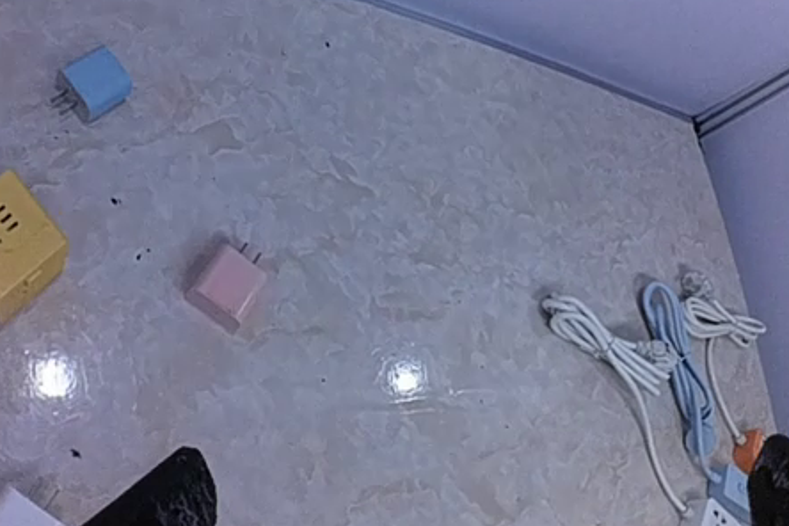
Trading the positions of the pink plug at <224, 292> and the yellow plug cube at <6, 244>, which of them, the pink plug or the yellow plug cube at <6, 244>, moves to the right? The yellow plug cube.
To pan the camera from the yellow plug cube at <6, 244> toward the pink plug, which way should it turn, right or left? Right.
